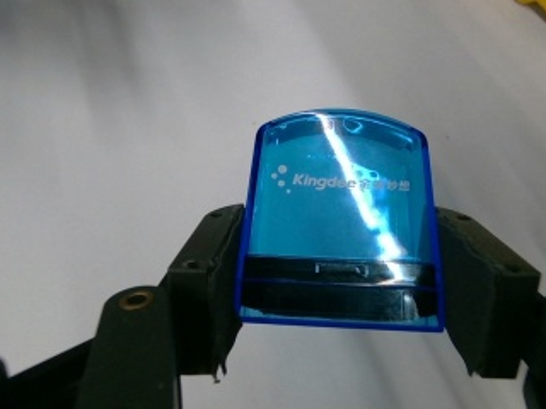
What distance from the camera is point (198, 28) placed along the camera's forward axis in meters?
0.26

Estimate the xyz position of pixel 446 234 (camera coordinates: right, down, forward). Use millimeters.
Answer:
(40, 7, 82)

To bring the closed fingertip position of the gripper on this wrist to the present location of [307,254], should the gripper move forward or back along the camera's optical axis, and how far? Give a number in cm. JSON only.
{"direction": "back", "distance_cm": 2.8}

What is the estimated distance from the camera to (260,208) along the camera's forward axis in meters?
0.09

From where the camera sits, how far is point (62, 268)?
0.21 meters

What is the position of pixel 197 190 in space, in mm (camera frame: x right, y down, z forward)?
(-41, -8, 207)

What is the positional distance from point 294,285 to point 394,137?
0.04 metres

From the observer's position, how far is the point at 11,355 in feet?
0.64

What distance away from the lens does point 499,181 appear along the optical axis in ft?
0.56

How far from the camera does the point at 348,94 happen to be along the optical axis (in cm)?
20.8

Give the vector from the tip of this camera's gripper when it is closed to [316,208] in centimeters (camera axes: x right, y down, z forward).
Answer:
(-0.6, -0.5, -2.5)

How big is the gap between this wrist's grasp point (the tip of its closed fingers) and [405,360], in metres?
0.08

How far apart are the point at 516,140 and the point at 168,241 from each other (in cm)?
18.4

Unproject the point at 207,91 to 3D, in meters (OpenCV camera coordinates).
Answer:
(-0.040, -0.071, 0.233)

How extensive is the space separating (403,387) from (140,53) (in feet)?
0.84

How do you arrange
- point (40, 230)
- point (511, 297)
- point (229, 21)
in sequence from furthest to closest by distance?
1. point (229, 21)
2. point (40, 230)
3. point (511, 297)

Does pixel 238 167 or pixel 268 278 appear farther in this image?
pixel 238 167

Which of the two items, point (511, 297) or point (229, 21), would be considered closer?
point (511, 297)

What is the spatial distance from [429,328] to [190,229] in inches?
5.68

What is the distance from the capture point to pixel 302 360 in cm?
16.1

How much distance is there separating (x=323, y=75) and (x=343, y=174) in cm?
14.7

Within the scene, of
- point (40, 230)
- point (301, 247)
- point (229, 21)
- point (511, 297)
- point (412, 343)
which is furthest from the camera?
point (229, 21)

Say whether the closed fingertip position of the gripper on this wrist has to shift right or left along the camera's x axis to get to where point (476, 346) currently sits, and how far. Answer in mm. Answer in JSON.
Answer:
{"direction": "right", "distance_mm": 23}

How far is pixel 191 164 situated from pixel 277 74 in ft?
0.25

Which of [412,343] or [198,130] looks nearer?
[412,343]

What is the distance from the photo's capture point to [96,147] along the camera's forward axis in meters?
0.24

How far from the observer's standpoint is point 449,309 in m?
0.08
